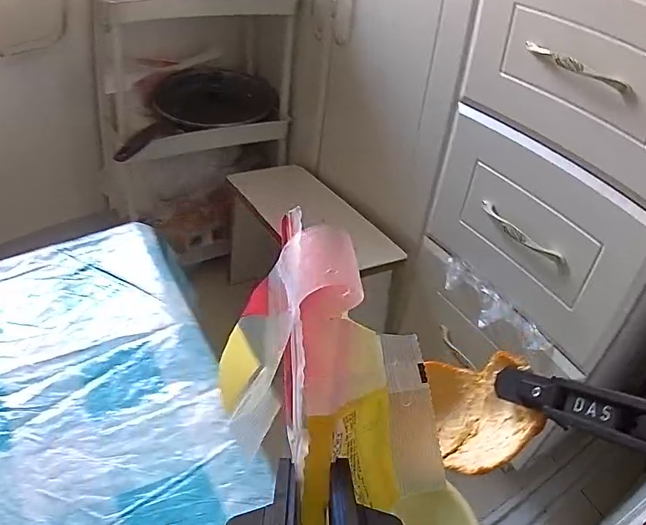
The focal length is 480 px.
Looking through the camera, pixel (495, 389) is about 253 millimeters away.
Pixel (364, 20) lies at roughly 726 millimeters from the camera.
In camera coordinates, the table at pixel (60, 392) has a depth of 271 millimeters.
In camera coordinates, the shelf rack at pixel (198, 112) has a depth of 920 millimeters.
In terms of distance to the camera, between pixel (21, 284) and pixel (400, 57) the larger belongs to pixel (400, 57).
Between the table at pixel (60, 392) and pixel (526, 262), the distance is 530 millimeters.
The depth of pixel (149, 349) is 311 millimeters.
